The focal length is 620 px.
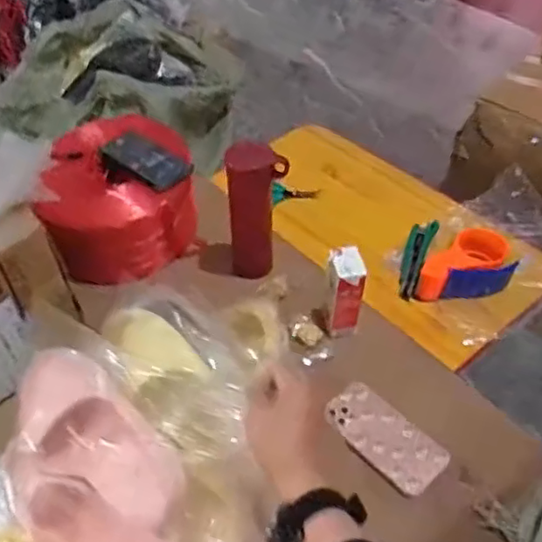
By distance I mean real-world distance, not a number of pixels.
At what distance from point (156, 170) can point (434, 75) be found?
1.60 meters

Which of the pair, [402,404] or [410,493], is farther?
[402,404]

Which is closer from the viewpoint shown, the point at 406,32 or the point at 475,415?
the point at 475,415

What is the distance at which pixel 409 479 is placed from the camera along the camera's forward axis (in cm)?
73.7

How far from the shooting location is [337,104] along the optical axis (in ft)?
7.32

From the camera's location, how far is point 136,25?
1.33m

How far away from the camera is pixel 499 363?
1.45m

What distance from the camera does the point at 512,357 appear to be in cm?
144.4

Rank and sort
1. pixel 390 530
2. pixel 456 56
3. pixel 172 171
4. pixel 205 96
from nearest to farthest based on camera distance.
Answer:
1. pixel 390 530
2. pixel 172 171
3. pixel 205 96
4. pixel 456 56

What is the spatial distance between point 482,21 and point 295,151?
1788mm

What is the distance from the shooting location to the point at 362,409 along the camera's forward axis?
31.80 inches

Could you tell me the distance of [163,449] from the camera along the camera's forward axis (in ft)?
1.84

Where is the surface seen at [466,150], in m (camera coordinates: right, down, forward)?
(0.497, -0.303, 1.665)

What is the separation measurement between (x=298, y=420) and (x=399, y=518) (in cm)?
28.0

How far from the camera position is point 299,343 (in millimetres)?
883

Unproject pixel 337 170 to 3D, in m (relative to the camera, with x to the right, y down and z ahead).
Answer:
(0.119, -0.181, 1.167)

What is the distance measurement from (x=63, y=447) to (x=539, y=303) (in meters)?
0.71

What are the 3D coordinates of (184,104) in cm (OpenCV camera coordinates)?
(-16.9, -31.8, 122.8)

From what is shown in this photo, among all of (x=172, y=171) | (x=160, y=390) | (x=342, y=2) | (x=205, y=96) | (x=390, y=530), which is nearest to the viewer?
(x=160, y=390)

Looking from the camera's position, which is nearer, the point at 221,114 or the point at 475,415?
the point at 475,415

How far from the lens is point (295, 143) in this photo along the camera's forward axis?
1210 millimetres

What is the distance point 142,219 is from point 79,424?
0.41 metres

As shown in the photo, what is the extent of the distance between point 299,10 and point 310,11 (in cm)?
5.0
